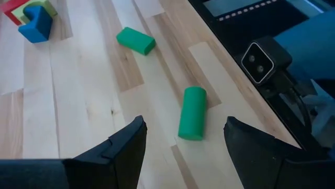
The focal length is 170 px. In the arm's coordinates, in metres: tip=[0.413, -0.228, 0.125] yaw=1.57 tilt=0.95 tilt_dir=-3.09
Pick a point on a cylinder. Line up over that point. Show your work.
Cylinder: pixel (192, 113)
Where the gripper would land: (184, 164)
Offset right in the image ≈ 0.011 m
Offset up in the image ≈ 0.049 m
Image right, in the arm's axes = (cos(yaw), sin(yaw)) = (cos(1.57), sin(1.57)) = (0.001, 1.000)
Image up, in the arm's axes = (-sin(yaw), cos(yaw)) = (-1.000, 0.001)
Move = offset right × image right + offset up × image up = 0.011 × (0.001, 1.000) + 0.049 × (-1.000, 0.001) = (-0.049, 0.011) m
Target = tip + move = (0.413, -0.228) + (-0.049, 0.011) = (0.364, -0.217) m
Distance to move = √((-0.049)² + 0.011²) = 0.050 m
Lined up before moving (within 0.02 m)? 0.050 ≥ 0.02, so no
